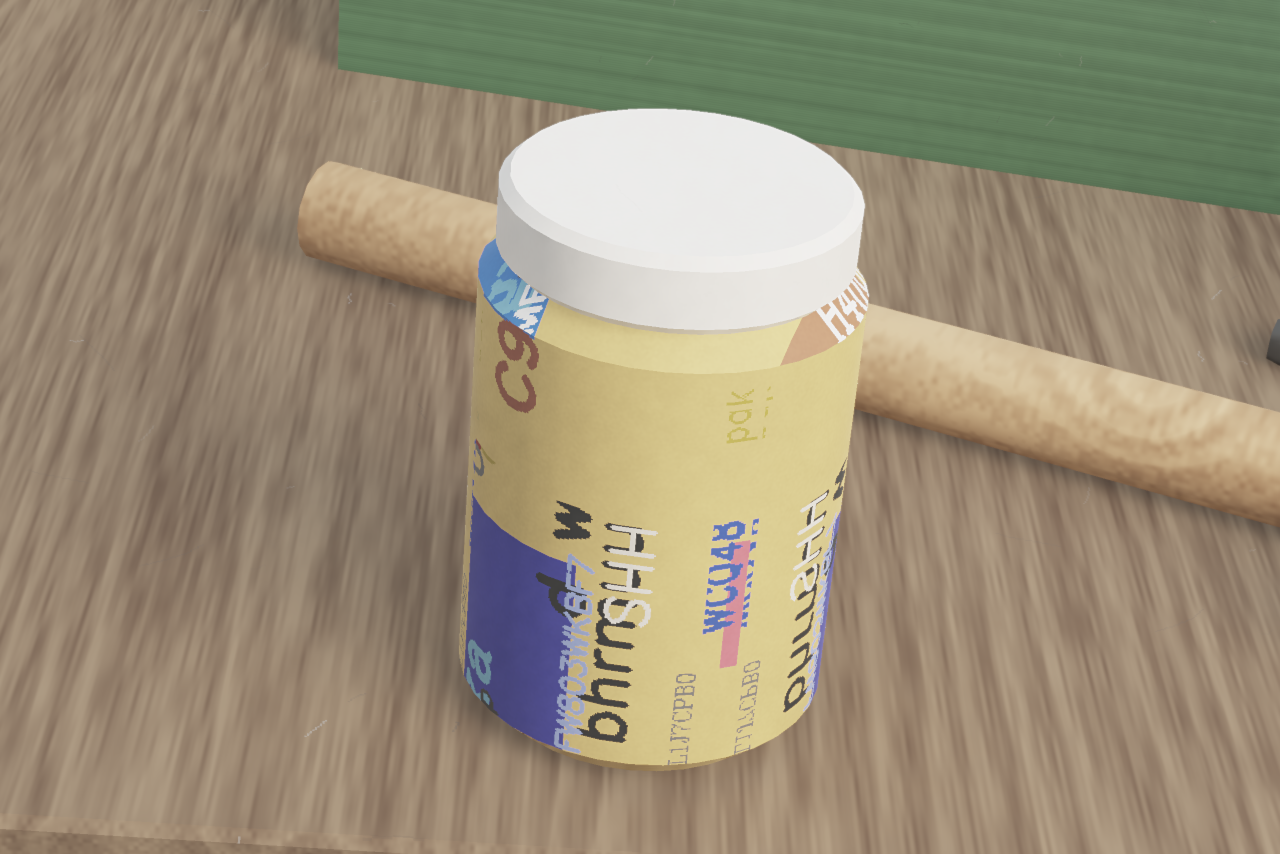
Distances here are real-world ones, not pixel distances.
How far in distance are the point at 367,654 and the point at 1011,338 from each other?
21.3 centimetres

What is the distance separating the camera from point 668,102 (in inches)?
30.68

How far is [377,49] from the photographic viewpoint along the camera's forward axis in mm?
790

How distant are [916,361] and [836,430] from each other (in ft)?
0.437

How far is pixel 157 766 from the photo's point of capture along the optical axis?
50.6 cm

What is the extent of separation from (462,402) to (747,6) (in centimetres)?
18.4

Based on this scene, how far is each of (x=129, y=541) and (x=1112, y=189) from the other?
320 mm

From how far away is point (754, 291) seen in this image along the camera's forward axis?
46.4 cm

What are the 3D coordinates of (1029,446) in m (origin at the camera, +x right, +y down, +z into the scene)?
(0.088, 0.004, 0.618)

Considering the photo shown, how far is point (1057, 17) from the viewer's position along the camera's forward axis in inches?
29.26

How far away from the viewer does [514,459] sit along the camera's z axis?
0.489 meters

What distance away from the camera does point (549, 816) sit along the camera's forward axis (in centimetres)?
50.2

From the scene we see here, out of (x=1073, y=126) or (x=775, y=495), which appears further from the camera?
(x=1073, y=126)

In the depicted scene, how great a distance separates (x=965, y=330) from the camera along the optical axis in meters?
0.627

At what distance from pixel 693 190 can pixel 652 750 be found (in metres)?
0.105

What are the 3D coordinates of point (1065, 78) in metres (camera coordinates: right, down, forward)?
(0.117, -0.096, 0.751)

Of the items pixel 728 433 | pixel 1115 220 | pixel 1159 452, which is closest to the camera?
pixel 728 433

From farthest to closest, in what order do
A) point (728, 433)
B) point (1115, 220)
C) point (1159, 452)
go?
point (1115, 220) → point (1159, 452) → point (728, 433)

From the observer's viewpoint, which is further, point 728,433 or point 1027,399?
point 1027,399

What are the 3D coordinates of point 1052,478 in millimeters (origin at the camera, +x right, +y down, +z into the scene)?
(94, 12, 623)

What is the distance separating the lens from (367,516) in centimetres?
58.7

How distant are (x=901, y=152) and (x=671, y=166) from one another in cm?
29.0

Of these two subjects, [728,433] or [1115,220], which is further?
[1115,220]
